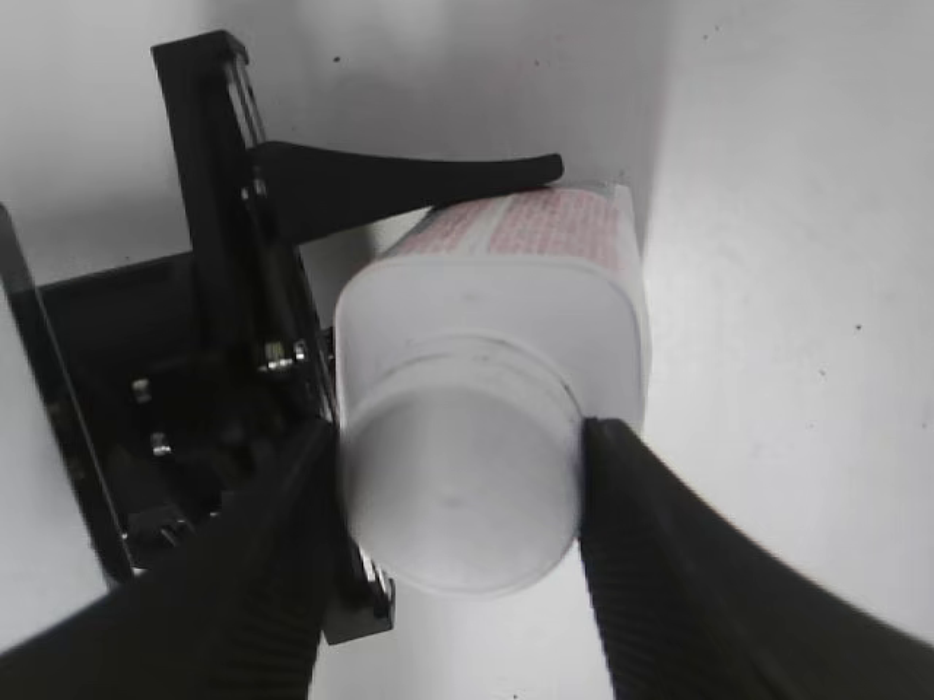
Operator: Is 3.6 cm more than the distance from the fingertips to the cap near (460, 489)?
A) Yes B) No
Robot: A) Yes
